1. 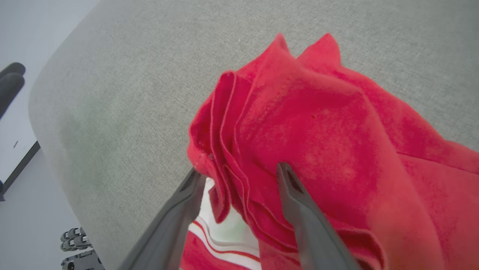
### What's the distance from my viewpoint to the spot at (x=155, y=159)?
Approximately 0.186 m.

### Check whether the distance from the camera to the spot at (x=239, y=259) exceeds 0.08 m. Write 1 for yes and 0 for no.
1

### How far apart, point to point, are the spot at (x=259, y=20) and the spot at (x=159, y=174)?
roughly 0.204 m

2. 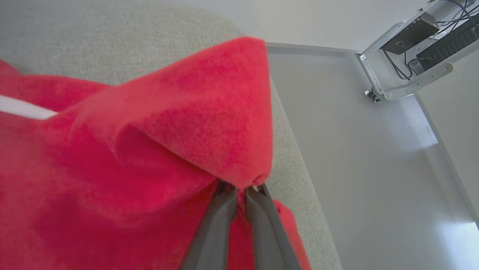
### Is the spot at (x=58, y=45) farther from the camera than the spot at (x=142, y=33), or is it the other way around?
The spot at (x=142, y=33) is further.

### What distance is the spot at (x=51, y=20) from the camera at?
It's 0.184 m away.

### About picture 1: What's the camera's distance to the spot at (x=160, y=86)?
Roughly 0.211 m from the viewpoint.

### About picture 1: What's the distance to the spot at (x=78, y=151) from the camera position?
The depth is 0.220 m.

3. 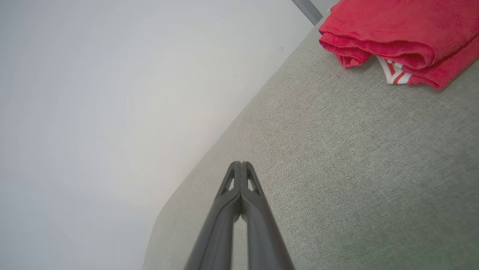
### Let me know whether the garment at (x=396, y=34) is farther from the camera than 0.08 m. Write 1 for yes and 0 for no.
1

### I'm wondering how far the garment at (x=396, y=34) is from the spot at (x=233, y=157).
Roughly 0.278 m.

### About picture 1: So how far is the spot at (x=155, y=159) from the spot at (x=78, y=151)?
The distance is about 0.115 m.

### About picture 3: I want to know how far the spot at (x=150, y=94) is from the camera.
Maybe 0.500 m.

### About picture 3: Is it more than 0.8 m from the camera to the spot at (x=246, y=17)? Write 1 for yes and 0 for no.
0

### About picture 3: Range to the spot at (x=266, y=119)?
0.317 m, roughly.

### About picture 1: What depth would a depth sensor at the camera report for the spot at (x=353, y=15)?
Maybe 0.194 m.

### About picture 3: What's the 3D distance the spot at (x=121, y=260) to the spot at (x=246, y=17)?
Looks like 0.949 m.

